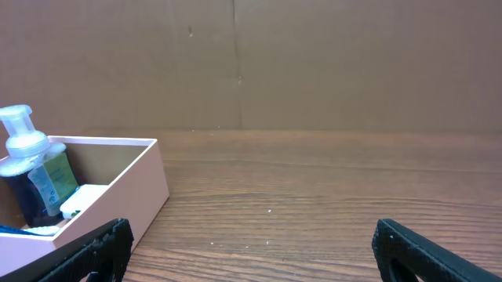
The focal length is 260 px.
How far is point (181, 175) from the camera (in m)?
0.467
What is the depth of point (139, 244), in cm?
32.5
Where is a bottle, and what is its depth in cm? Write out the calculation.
Pixel: (37, 175)
Edges: (15, 105), (53, 225)
Size in the image = sqrt((53 - 15)^2 + (225 - 105)^2) = 126 px
Physical size: about 17.1 cm
Depth = focal length * physical size / size in the image = 260 * 17.1 / 126 = 35.3 cm
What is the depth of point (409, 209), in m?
0.362
